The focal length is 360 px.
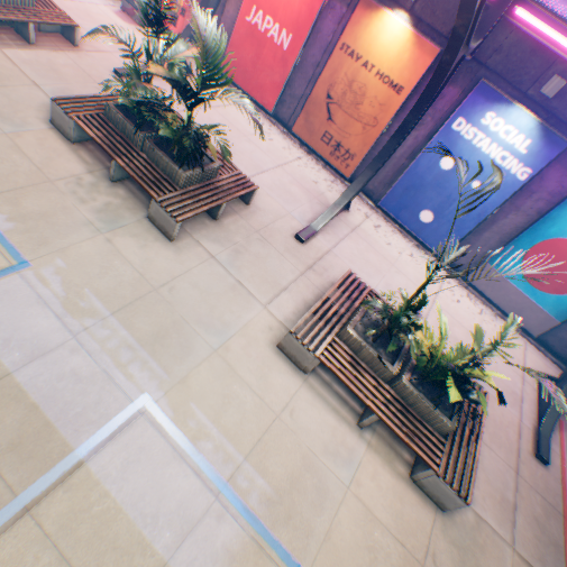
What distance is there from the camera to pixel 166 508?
15.3 feet

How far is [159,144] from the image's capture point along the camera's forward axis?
749 centimetres

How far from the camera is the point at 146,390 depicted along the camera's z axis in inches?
211

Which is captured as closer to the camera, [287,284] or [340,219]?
[287,284]

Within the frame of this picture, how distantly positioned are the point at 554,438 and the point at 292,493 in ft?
23.8

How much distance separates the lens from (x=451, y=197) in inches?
408

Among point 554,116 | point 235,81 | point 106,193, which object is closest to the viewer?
point 106,193

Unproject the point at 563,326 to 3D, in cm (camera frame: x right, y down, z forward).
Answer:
(808, 120, 1054)

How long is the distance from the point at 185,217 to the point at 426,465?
20.1 ft

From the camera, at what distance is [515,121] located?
8.75 m

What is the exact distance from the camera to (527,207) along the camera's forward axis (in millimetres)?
9632

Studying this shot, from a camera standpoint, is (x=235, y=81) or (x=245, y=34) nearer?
(x=245, y=34)

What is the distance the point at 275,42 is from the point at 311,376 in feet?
34.0

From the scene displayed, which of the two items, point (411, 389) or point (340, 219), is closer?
point (411, 389)

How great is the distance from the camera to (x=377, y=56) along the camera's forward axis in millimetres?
9667

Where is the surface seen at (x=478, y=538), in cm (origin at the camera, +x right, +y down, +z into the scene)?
(329, 427, 641)

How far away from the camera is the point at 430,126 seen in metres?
9.92

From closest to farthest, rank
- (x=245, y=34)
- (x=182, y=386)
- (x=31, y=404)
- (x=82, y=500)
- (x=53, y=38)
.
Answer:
1. (x=82, y=500)
2. (x=31, y=404)
3. (x=182, y=386)
4. (x=53, y=38)
5. (x=245, y=34)

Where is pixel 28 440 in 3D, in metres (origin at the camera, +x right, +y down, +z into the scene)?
(-3.04, 1.86, 4.41)

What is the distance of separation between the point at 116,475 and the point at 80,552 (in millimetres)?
761

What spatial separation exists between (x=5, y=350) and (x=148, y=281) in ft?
7.39

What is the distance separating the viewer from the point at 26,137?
7.08 m

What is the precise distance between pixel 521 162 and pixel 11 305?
37.1 ft
